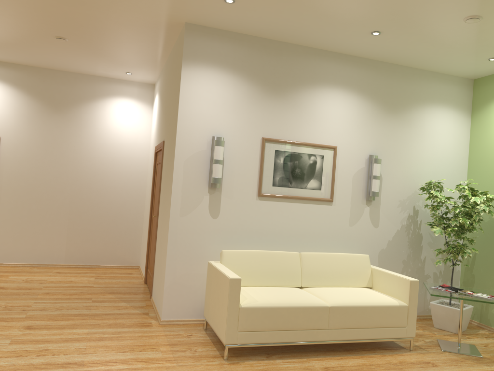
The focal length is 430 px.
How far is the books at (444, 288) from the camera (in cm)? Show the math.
Edge pixels: (430, 287), (462, 290)
Actual size ≈ 34.8 cm
Size in the image = √((462 - 430)² + (290 - 287)²) = 32 px
Depth = focal length × actual size / size in the image = 430 × 34.8 / 32 = 467.6 cm
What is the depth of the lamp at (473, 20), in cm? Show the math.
Edge pixels: (463, 20), (482, 18)
Actual size ≈ 17.9 cm
Size in the image = √((482 - 463)² + (20 - 18)²) = 19 px
Depth = focal length × actual size / size in the image = 430 × 17.9 / 19 = 405.1 cm
